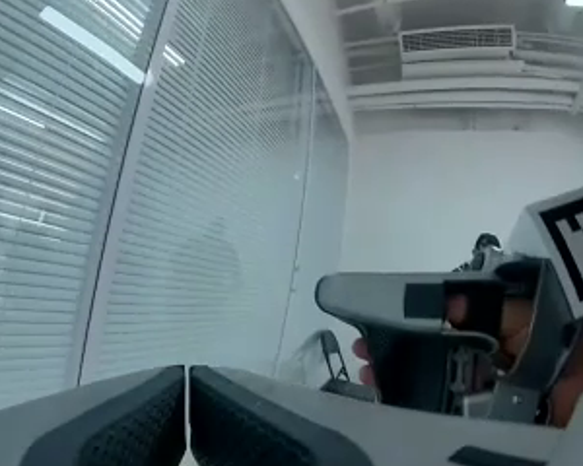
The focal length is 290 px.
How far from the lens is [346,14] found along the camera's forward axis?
2083 mm

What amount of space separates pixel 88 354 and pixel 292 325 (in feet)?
3.798

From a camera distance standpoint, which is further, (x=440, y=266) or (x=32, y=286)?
(x=440, y=266)

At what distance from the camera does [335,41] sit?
1.963 m

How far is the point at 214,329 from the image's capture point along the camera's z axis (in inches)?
32.58

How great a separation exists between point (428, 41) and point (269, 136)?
1.765 m

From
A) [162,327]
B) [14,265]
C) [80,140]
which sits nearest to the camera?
[14,265]

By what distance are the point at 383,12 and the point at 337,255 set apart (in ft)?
6.251

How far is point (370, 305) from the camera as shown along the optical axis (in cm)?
18.4

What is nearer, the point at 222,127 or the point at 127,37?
the point at 127,37

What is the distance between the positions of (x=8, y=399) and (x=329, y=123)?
76.96 inches

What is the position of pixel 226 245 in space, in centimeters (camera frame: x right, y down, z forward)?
(-18.6, 3.7, 84.2)

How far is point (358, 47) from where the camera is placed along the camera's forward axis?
2.339m

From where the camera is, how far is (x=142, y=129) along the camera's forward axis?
0.507 meters

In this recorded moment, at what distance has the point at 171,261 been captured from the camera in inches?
24.67

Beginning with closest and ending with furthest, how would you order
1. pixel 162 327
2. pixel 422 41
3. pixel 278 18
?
pixel 162 327, pixel 278 18, pixel 422 41

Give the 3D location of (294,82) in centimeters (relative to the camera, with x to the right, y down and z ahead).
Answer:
(4.3, -67.5, 127.7)

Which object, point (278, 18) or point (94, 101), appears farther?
point (278, 18)

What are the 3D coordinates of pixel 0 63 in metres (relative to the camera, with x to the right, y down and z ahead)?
(-0.371, -0.245, 0.231)

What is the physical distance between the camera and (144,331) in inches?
22.08

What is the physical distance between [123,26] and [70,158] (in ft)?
0.961

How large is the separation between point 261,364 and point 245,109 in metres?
0.995

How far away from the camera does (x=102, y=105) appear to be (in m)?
0.409
